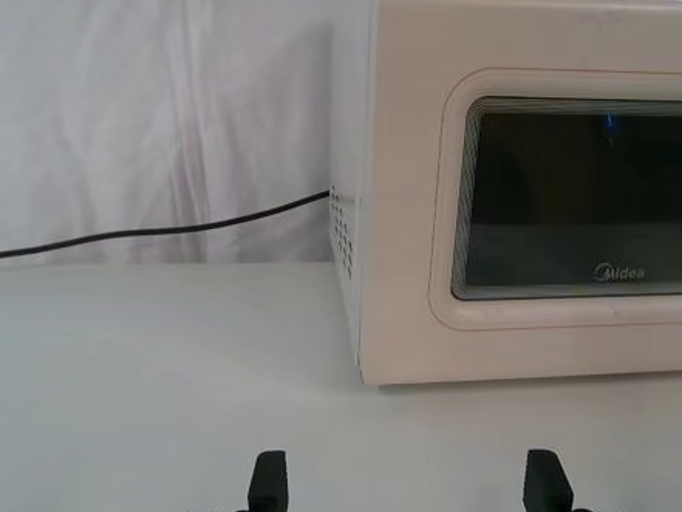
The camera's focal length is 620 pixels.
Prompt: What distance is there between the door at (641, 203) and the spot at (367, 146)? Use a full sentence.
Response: The actual distance between the door at (641, 203) and the spot at (367, 146) is close to 17.7 cm.

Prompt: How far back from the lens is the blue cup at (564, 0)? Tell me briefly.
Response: The camera can't see the blue cup from here.

